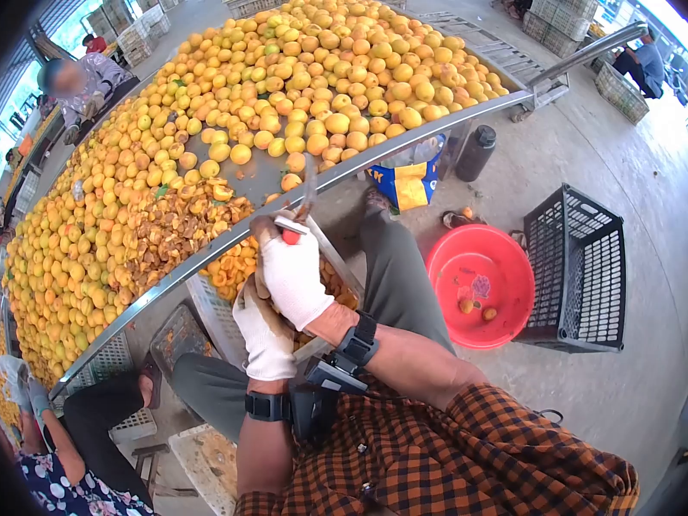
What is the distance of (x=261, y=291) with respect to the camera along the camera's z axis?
11.44 inches

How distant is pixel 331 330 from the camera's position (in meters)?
0.264

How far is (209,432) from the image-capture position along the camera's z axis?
2.370 feet

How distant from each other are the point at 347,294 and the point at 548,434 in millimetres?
591

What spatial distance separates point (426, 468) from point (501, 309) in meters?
0.785

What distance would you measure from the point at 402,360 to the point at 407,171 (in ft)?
2.020

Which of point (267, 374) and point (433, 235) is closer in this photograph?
point (267, 374)

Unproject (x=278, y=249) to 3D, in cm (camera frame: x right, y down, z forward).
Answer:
(-6.6, -0.8, 25.8)

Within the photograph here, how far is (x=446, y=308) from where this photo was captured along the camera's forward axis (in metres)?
0.809

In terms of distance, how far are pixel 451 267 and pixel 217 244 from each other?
2.332 ft

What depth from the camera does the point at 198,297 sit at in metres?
0.589

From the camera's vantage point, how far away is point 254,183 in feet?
1.659

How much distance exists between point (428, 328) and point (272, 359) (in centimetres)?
25.9

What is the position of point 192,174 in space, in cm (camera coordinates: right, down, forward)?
(-33.5, -18.2, 49.0)

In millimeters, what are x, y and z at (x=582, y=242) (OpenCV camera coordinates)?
(1041, -67, 802)

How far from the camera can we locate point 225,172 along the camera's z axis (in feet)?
1.723

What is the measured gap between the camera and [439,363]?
24.9cm

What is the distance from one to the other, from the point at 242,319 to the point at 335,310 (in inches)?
4.65

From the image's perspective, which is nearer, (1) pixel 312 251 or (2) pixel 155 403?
(1) pixel 312 251

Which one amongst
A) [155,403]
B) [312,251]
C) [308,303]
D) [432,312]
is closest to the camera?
[308,303]

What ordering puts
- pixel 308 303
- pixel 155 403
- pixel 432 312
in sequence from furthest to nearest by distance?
pixel 155 403, pixel 432 312, pixel 308 303

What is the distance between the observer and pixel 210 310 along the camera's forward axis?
0.598 metres

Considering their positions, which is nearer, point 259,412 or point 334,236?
point 259,412
